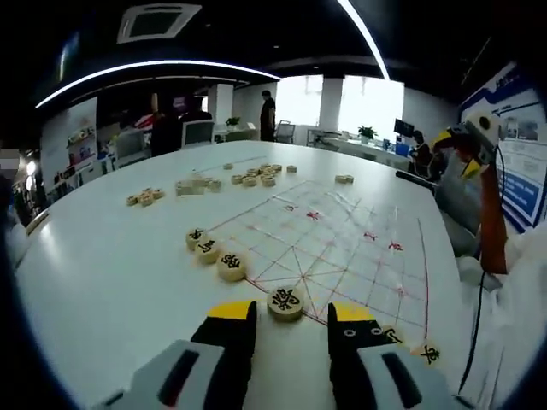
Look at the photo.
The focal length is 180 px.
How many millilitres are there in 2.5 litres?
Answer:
2,500 millilitres
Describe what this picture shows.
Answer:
A two-fingered gripper with yellow tips is over a white table holding a sheet with a red-lined grid and round wooden pieces, in an office-like room with people in the background.
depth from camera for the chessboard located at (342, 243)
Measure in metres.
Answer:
about 0.20 metres
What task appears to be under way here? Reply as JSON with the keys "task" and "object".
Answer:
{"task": "picking up or placing a game piece", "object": "round xiangqi piece"}
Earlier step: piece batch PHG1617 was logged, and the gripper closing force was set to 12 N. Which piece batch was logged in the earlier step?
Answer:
The piece batch logged was PHG1617.
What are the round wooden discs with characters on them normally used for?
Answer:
Playing Chinese chess (xiangqi)
